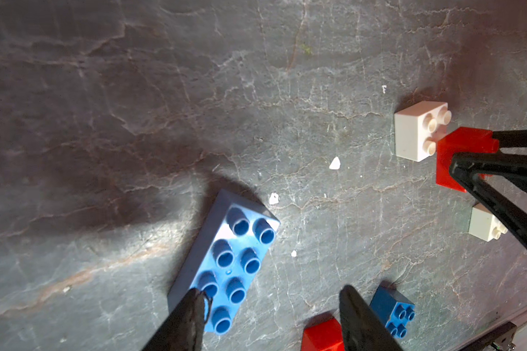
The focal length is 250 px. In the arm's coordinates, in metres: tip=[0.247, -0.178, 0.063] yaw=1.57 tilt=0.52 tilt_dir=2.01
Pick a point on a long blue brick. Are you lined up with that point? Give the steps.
Long blue brick: pixel (230, 257)
Where the gripper would land: (241, 251)
Offset right in the picture ≈ -0.006 m
Offset up in the picture ≈ 0.000 m
Picture right, in the arm's axes = (cos(yaw), sin(yaw)) = (cos(1.57), sin(1.57)) = (0.001, 1.000)
Picture up, in the arm's axes = (-sin(yaw), cos(yaw)) = (-1.000, 0.001)
Move = offset right × picture right + offset up × picture up = -0.006 × (0.001, 1.000) + 0.000 × (-1.000, 0.001) = (0.000, -0.006) m
New position = tip + move = (0.247, -0.178) + (0.000, -0.006) = (0.247, -0.184) m
Length of the move = √(0.000² + (-0.006)²) = 0.006 m
Lined up (within 0.02 m)? 0.006 < 0.02, so yes
